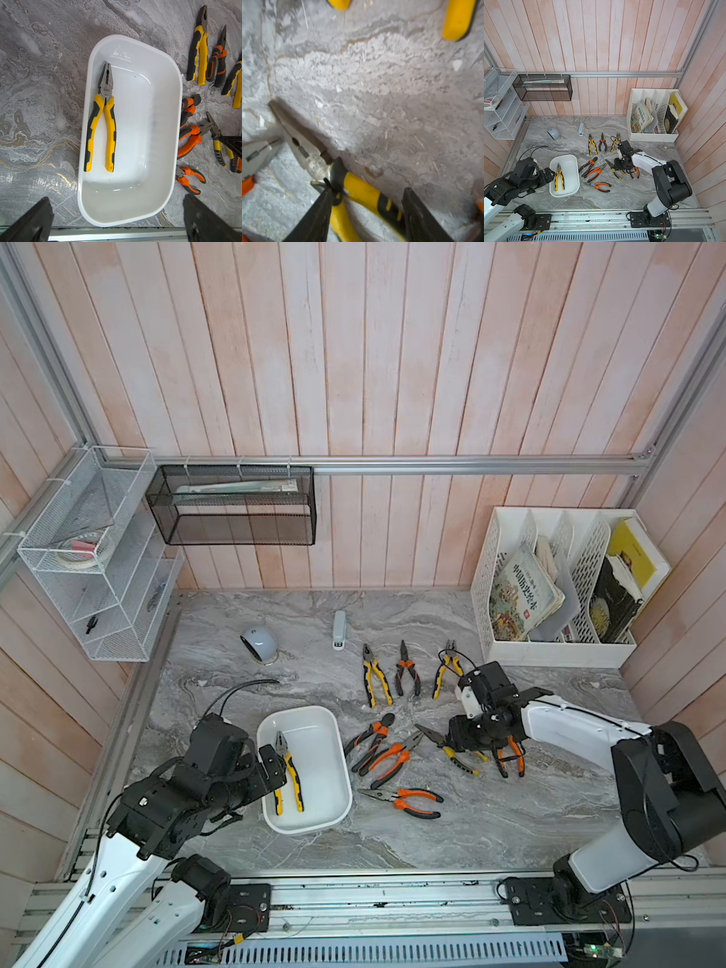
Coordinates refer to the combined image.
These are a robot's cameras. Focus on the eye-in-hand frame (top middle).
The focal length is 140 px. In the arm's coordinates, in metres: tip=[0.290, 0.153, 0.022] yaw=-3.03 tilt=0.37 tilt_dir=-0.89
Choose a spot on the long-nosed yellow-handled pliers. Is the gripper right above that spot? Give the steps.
Long-nosed yellow-handled pliers: pixel (308, 146)
Where the gripper would land: (370, 196)
Offset right in the image ≈ -0.047 m
Offset up in the image ≈ 0.030 m
Image right, in the arm's axes = (cos(yaw), sin(yaw)) = (cos(-3.03), sin(-3.03)) = (-0.994, -0.111)
Image up, in the arm's axes = (-sin(yaw), cos(yaw)) = (0.111, -0.994)
Move = offset right × image right + offset up × image up = -0.047 × (-0.994, -0.111) + 0.030 × (0.111, -0.994) = (0.050, -0.025) m
Goal = tip + move = (0.290, 0.153) + (0.050, -0.025) = (0.340, 0.128) m
Length of the move = √(0.050² + (-0.025)²) = 0.056 m
Lined up (within 0.02 m)? 0.056 ≥ 0.02, so no
